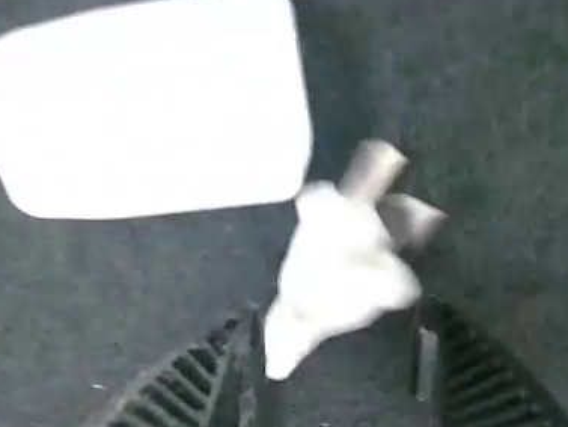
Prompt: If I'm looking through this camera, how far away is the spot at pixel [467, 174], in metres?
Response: 0.118 metres

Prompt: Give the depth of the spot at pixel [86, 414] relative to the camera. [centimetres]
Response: 15.8 centimetres

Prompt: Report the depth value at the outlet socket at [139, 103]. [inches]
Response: 4.0 inches

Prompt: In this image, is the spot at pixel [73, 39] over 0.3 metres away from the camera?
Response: No

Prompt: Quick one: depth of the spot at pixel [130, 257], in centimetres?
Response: 13.6 centimetres

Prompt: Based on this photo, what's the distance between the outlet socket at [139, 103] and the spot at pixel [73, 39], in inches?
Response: 0.5 inches

